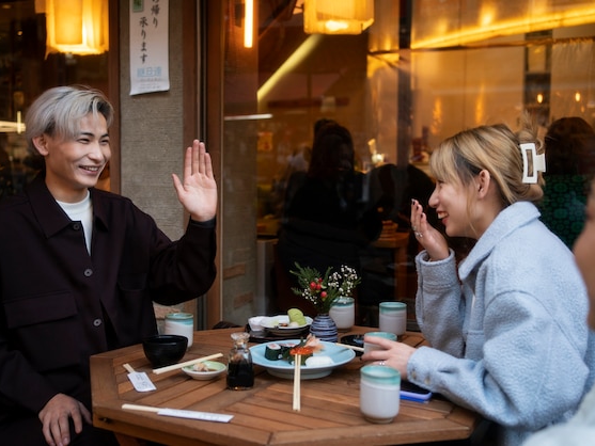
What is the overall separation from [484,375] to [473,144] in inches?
26.4

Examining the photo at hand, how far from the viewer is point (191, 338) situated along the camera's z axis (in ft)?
7.30

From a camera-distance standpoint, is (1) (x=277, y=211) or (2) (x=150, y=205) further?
(1) (x=277, y=211)

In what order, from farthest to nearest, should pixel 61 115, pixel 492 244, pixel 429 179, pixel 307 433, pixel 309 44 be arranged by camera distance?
pixel 309 44 > pixel 429 179 > pixel 61 115 > pixel 492 244 > pixel 307 433

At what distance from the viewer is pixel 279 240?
4.50 meters

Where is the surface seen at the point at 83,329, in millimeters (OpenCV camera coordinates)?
(-688, 342, 2143)

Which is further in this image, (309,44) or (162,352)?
(309,44)

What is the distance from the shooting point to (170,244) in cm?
243

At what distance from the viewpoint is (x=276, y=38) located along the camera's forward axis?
499 centimetres

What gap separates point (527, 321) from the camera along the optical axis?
1.55m

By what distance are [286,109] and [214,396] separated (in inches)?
262

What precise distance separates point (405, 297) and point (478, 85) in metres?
3.62

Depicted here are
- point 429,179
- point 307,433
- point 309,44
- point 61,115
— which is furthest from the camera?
point 309,44

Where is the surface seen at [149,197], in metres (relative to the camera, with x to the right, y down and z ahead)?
(-0.80, -0.14, 3.59)

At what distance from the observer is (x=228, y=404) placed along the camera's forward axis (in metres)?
1.66

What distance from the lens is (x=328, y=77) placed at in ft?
26.5

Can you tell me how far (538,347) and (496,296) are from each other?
6.4 inches

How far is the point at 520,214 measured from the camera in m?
1.80

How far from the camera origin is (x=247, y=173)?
163 inches

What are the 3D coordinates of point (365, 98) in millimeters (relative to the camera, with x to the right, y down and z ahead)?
(831, -1513, 8137)

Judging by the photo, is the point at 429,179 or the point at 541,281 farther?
the point at 429,179

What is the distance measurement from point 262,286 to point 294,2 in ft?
6.21

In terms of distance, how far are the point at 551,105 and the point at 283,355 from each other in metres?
5.12
